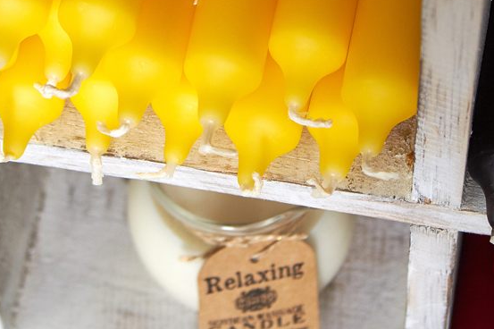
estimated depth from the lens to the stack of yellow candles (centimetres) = 39
